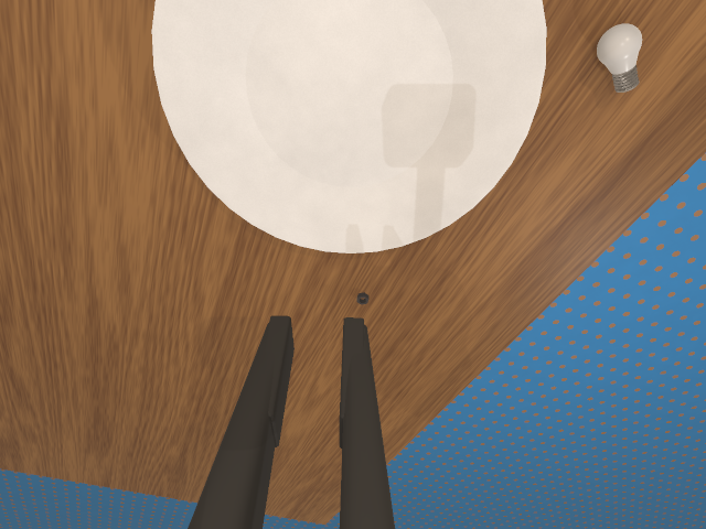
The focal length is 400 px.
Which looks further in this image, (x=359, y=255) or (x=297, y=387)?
(x=297, y=387)

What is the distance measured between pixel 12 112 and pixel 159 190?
0.096 m

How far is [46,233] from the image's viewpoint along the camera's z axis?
31.9cm

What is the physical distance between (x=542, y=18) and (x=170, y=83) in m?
0.203

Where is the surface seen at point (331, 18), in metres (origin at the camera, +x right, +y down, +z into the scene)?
(-0.012, -0.135, 0.220)

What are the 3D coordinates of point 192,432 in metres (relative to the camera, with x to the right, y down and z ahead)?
(-0.204, 0.214, 0.510)

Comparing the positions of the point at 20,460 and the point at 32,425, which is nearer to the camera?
the point at 32,425

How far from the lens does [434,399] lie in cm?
45.4

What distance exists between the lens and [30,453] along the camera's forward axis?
0.553 meters

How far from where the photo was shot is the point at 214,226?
31.2 centimetres

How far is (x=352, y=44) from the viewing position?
22.7 cm

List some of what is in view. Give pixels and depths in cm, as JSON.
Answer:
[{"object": "nut", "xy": [362, 300], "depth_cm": 35.6}, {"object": "bulb", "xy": [621, 55], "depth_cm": 21.4}, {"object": "plate", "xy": [350, 109], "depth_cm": 25.0}]

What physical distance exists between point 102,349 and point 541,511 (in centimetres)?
247.7

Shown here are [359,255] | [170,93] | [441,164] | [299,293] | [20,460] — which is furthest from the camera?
[20,460]

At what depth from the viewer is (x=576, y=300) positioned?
1.172 meters

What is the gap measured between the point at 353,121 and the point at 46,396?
478 mm

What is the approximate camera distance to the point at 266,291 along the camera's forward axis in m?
0.354

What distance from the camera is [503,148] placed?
0.249 meters
